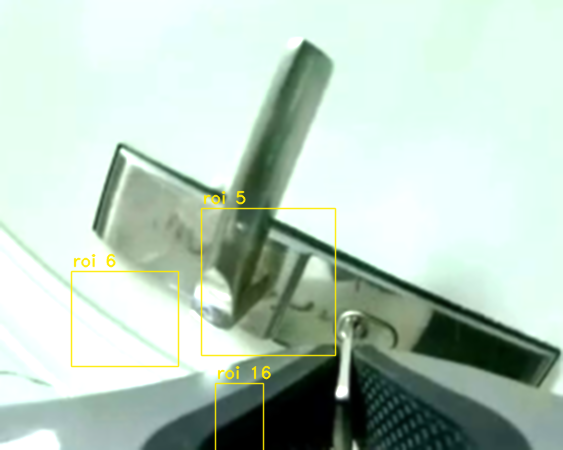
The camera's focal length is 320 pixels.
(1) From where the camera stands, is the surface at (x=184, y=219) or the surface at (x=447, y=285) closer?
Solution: the surface at (x=447, y=285)
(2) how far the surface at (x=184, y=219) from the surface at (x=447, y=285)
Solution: around 6.5 inches
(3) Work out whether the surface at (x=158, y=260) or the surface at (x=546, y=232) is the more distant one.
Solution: the surface at (x=158, y=260)
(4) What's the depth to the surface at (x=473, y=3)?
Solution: around 5.6 inches
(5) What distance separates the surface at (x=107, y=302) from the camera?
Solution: around 9.6 inches
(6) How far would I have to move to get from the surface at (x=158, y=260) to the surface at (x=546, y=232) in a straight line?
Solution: around 9.7 inches
